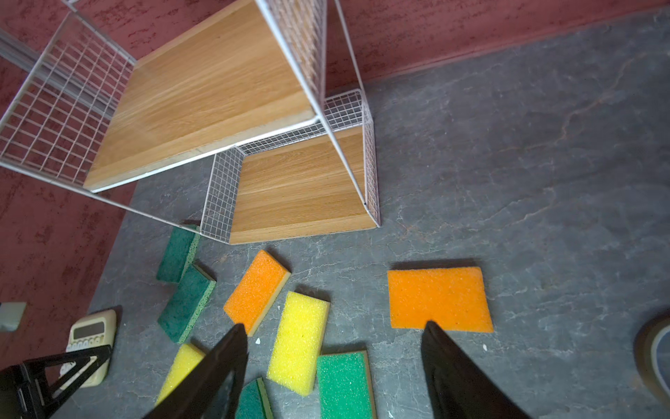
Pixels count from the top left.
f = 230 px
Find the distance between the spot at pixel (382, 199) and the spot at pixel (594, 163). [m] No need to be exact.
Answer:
My estimate is 0.27 m.
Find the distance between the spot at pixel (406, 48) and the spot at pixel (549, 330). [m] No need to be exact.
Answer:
My estimate is 0.46 m.
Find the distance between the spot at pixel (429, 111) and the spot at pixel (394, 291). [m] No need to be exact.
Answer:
My estimate is 0.29 m.
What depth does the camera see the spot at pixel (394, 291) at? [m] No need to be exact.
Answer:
Around 0.32 m.
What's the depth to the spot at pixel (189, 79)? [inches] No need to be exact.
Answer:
It's about 10 in away.
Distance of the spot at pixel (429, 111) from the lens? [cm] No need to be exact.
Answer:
42 cm.
